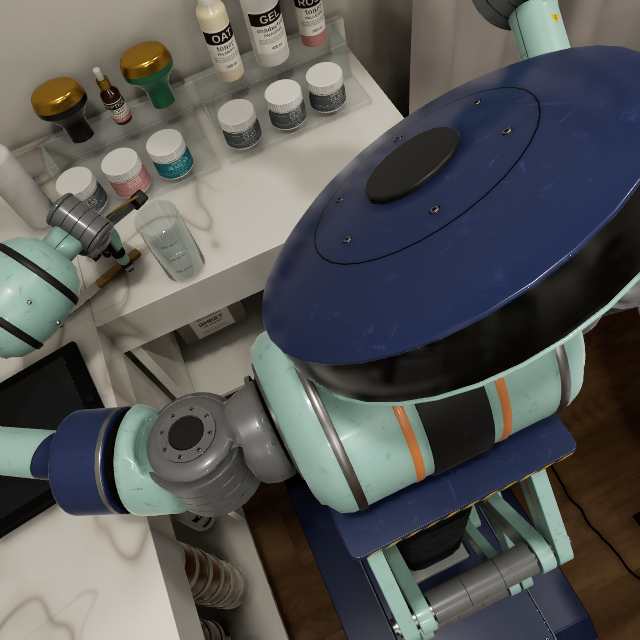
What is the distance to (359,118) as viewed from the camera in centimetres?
108.9

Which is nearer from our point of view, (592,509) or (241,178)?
(241,178)

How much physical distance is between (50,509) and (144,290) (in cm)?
36.0

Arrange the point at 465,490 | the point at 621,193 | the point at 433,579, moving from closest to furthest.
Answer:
the point at 621,193
the point at 465,490
the point at 433,579

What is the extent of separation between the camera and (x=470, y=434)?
52.3 centimetres

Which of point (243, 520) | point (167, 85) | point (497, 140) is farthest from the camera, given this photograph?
point (243, 520)

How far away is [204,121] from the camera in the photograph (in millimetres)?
1149

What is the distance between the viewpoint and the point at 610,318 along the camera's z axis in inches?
70.87

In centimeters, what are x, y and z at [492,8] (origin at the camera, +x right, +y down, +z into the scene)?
(19.5, -35.3, 66.0)

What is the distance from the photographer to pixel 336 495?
519 mm

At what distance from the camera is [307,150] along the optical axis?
1069 millimetres

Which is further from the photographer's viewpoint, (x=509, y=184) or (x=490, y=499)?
(x=490, y=499)

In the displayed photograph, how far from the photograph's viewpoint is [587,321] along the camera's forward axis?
0.865 feet

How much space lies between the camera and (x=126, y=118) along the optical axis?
3.447ft

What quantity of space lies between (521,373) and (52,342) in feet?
2.452

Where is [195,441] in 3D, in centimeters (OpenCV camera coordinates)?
(-11.5, 11.2, 53.8)

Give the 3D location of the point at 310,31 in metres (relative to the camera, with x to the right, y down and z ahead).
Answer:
(-0.017, -0.524, 1.057)

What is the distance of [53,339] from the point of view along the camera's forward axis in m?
0.946

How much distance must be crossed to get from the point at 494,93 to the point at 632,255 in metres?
0.156

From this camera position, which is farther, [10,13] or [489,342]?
[10,13]

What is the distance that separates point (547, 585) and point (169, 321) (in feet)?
3.468

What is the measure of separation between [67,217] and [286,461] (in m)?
0.428

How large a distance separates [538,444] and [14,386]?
757 mm
